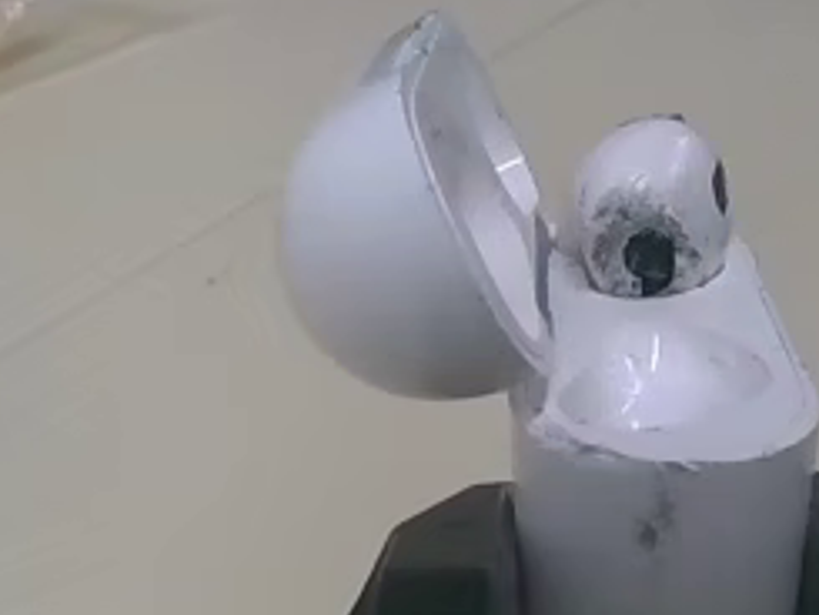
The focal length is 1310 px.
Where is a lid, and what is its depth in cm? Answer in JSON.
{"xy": [409, 215], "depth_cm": 7.8}
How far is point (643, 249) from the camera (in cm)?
8.6
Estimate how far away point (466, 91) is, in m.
0.088
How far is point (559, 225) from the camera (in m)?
0.092
